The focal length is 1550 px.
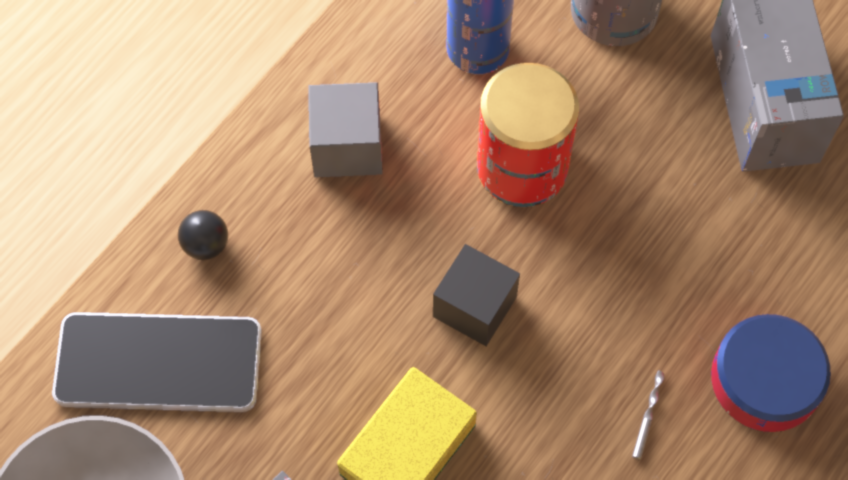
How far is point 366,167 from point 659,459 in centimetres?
32.7

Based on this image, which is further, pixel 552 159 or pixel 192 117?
pixel 192 117

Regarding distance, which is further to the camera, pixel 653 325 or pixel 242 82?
pixel 242 82

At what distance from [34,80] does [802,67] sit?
1.134 meters

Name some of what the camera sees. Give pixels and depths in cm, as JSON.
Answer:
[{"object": "sponge", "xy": [409, 433], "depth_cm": 114.3}]

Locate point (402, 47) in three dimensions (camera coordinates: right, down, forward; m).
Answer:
(-0.018, -0.163, 1.312)

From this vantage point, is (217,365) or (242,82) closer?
(217,365)

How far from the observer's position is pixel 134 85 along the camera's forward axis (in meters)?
2.007

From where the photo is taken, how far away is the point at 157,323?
1.203 meters

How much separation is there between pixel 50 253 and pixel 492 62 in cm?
83.0

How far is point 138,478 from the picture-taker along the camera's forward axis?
1.154m

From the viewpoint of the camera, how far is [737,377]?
3.792 feet

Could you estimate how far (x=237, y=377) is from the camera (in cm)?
118.5

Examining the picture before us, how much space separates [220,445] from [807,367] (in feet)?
1.458

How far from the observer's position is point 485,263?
1179 mm

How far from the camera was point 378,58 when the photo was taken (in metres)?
1.308

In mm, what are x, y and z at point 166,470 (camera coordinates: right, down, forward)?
(-189, 169, 1139)

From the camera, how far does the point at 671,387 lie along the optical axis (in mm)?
1190
